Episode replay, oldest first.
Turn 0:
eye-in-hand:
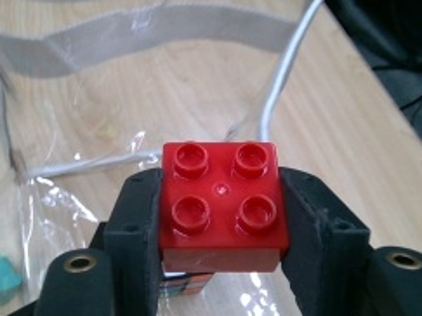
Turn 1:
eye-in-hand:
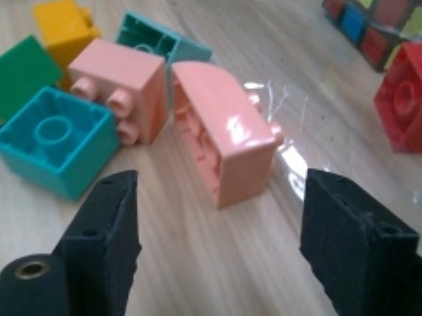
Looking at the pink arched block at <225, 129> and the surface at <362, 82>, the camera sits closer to the pink arched block at <225, 129>.
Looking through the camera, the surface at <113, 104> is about 13.9 cm away.
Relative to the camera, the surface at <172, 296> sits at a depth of 12.1 cm.
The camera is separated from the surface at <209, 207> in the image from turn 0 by 9.5 cm.
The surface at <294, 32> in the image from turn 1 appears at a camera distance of 20.7 cm.
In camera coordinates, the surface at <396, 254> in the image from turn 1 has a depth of 7.0 cm.
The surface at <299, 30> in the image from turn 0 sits 17.0 cm from the camera.
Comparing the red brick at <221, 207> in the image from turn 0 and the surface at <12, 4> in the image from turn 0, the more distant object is the surface at <12, 4> in the image from turn 0.
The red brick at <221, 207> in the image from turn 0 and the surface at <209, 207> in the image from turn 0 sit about 0.3 cm from each other.
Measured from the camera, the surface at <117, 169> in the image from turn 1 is 15.0 cm away.
